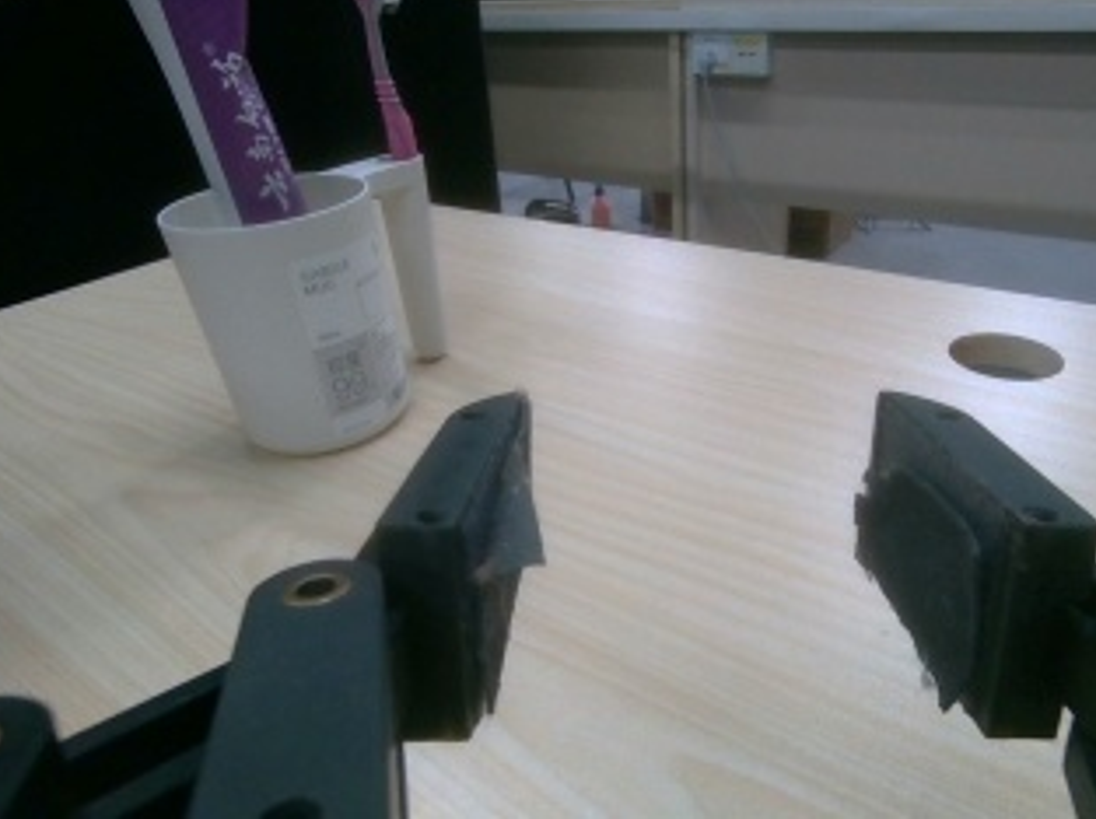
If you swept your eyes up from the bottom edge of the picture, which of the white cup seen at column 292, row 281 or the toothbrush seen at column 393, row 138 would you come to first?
The white cup.

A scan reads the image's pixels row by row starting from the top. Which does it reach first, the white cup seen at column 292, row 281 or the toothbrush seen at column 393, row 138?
The toothbrush.

